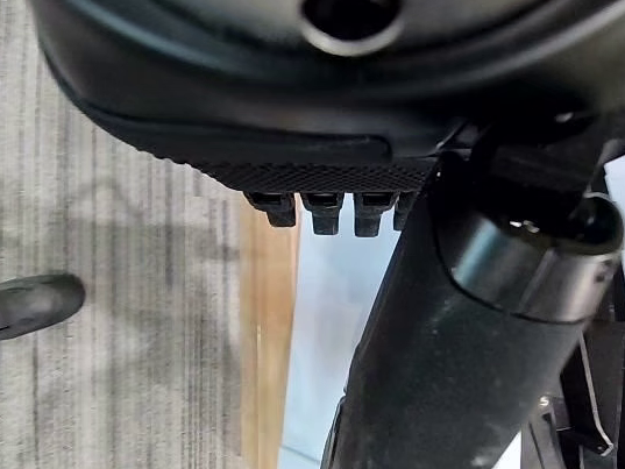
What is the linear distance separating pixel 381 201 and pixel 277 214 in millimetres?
63

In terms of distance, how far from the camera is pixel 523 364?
5.6cm

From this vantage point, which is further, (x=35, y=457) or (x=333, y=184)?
(x=35, y=457)

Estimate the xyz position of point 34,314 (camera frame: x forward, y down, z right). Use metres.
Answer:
(0.488, 0.105, -0.355)

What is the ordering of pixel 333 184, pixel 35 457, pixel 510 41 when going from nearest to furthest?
pixel 510 41 < pixel 333 184 < pixel 35 457

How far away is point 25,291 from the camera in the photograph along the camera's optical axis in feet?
1.593

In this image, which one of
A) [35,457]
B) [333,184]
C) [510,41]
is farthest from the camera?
[35,457]

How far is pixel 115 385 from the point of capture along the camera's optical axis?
522mm

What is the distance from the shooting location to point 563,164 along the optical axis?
2.41 inches

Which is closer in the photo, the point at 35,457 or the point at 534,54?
the point at 534,54

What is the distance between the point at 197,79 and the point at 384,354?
6.0 cm

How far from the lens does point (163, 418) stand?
0.537 metres

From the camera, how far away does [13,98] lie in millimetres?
513

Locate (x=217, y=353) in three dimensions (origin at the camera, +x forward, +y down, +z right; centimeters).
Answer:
(57.4, 19.3, -15.2)

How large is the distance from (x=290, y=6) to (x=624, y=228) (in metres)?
0.069

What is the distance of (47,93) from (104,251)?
0.728 feet

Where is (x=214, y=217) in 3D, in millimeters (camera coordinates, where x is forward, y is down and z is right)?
(592, -25, -155)

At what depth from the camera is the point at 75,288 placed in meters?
0.512

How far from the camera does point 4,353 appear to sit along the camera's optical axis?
1.565 feet

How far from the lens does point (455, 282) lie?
0.189ft

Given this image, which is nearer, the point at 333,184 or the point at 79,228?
the point at 333,184

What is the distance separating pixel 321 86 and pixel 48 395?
0.605 metres
